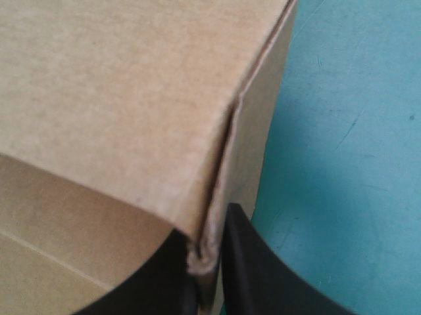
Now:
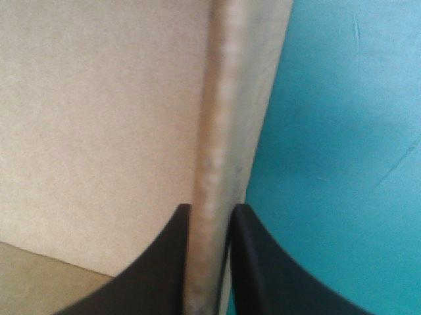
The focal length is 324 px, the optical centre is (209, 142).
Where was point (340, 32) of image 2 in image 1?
[310, 49]
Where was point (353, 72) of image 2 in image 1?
[318, 69]
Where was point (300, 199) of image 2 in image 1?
[288, 150]
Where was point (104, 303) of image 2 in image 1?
on the gripper
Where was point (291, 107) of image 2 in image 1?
[284, 90]
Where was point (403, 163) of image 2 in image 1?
[349, 122]
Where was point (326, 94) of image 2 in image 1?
[303, 82]
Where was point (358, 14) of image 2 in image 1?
[319, 40]
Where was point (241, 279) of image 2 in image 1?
on the gripper
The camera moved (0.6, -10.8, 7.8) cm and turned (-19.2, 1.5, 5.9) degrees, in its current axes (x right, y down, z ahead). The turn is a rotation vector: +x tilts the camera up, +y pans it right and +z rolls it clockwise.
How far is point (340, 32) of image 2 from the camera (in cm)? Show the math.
In image 1: (310, 49)
Lens distortion: small
With the camera's turn undone = (310, 49) rotated by (19.2, -1.5, -5.9) degrees = (300, -97)
Parallax in y = -97 - 32 = -129 px
Pixels from centre = -97 - 142 = -239 px
Depth = (focal length * move down - pixels from centre * move ahead) / parallax = (324 * (-10.8) - (-239) * 7.8) / (-129) = (-3499.2 - (-1864.2)) / (-129) = -1635 / (-129) = 12.7 cm
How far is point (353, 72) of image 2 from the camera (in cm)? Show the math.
In image 1: (318, 69)
Lens distortion: small
With the camera's turn undone = (318, 69) rotated by (19.2, -1.5, -5.9) degrees = (309, -71)
Parallax in y = -71 - 72 = -143 px
Pixels from centre = -71 - 142 = -213 px
Depth = (focal length * move down - pixels from centre * move ahead) / parallax = (324 * (-10.8) - (-213) * 7.8) / (-143) = (-3499.2 - (-1661.4)) / (-143) = -1837.8 / (-143) = 12.9 cm
